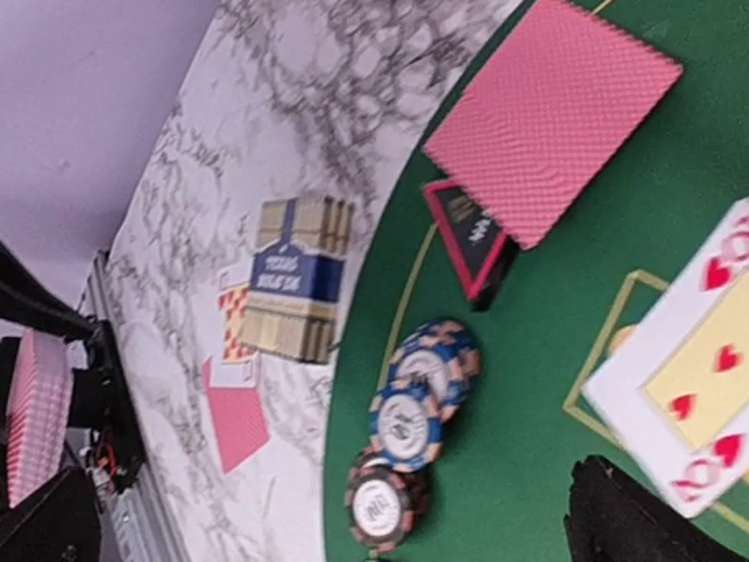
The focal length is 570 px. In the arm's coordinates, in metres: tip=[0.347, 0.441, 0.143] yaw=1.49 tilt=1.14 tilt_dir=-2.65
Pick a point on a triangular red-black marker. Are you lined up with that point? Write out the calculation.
Triangular red-black marker: at (480, 247)
Going straight down, the gripper lands at: (610, 460)
Error right in the picture ~ -0.040 m
Error up in the picture ~ 0.089 m
Picture right, in the arm's axes = (cos(yaw), sin(yaw)) = (cos(1.49), sin(1.49)) = (0.081, 0.997)
Picture up, in the arm's axes = (-sin(yaw), cos(yaw)) = (-0.997, 0.081)
Move = error right * picture right + error up * picture up = -0.040 * (0.081, 0.997) + 0.089 * (-0.997, 0.081) = (-0.092, -0.033) m
Goal = tip + move = (0.347, 0.441) + (-0.092, -0.033) = (0.255, 0.408) m
Distance to move = sqrt((-0.092)**2 + (-0.033)**2) = 0.098 m
Lined up (within 0.02 m)? 0.098 >= 0.02, so no
